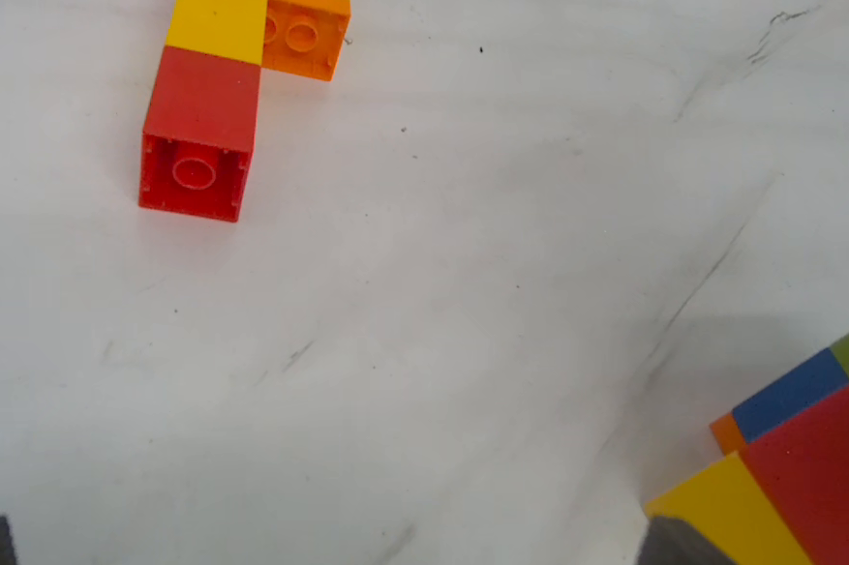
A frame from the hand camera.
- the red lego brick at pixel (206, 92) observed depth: 19.9 cm
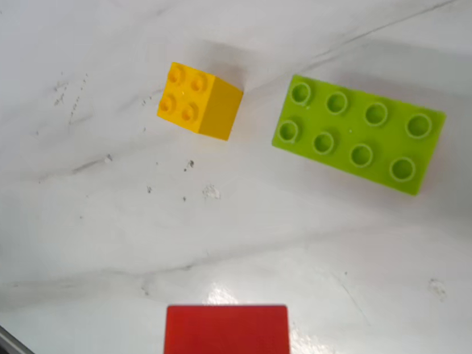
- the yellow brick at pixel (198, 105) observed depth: 20.8 cm
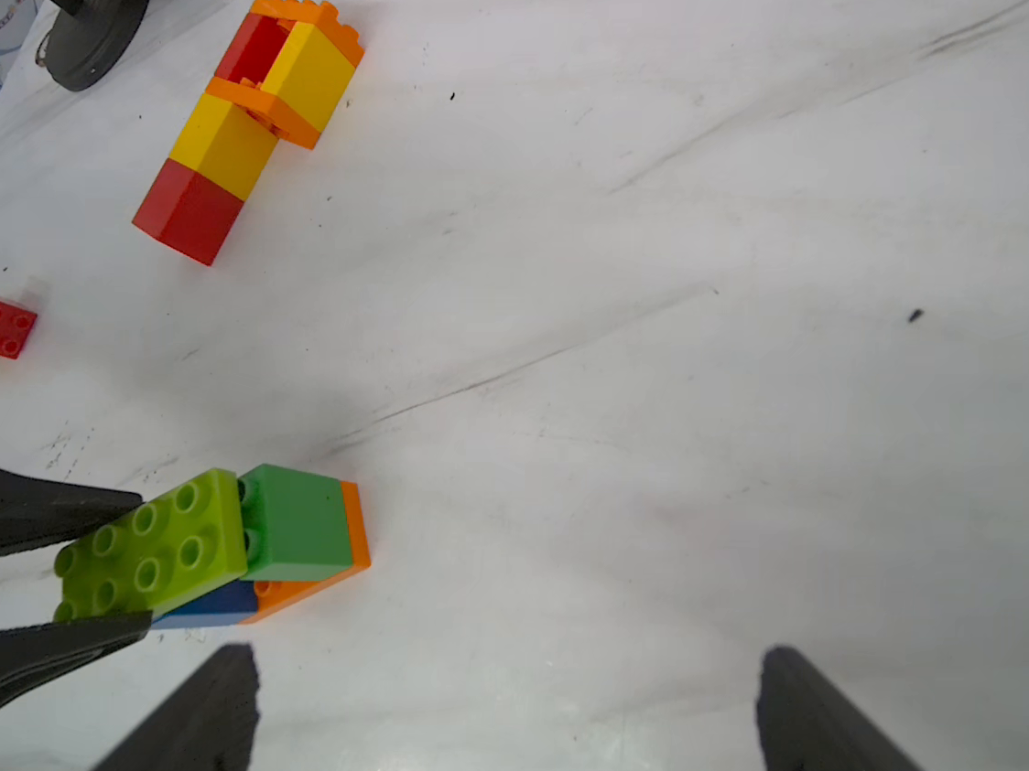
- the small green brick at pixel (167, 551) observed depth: 17.8 cm
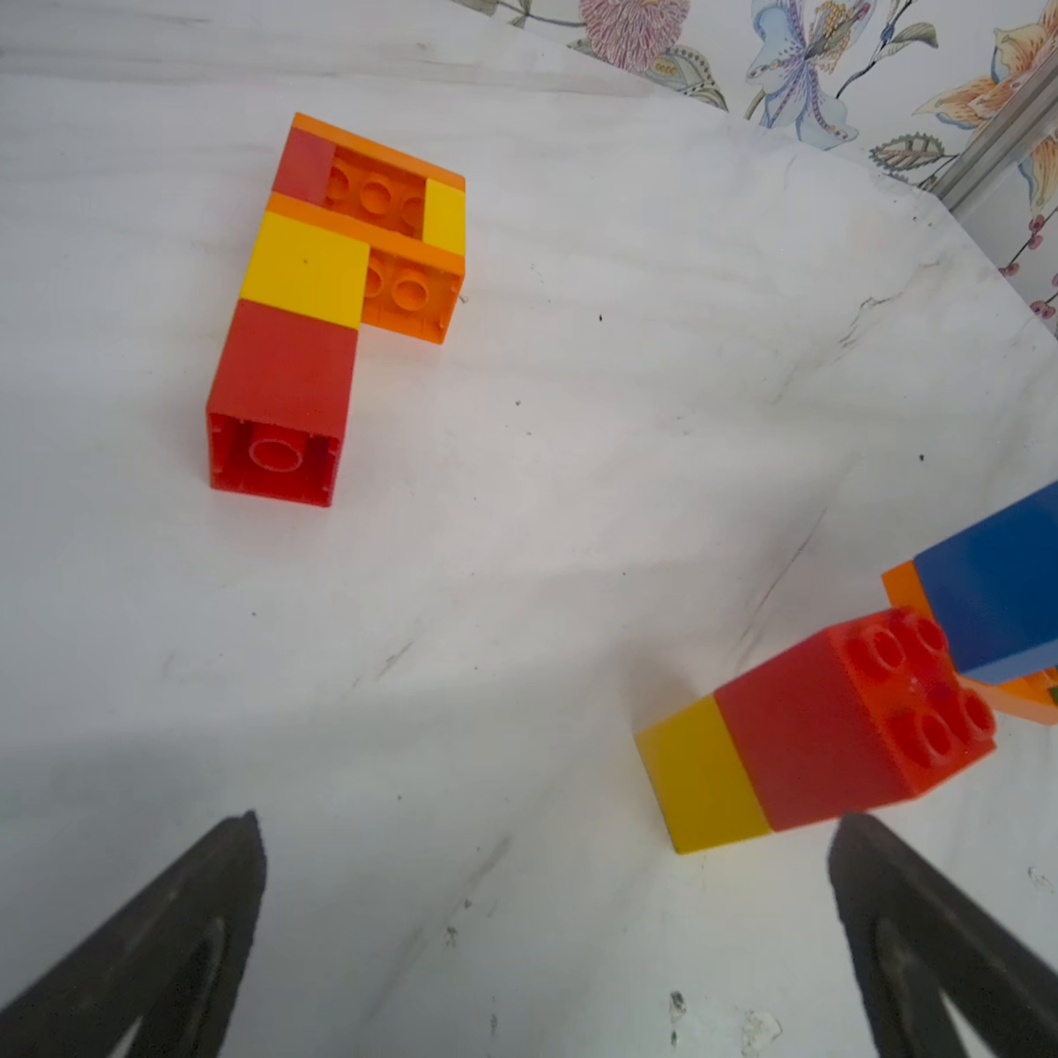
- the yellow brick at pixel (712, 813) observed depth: 15.1 cm
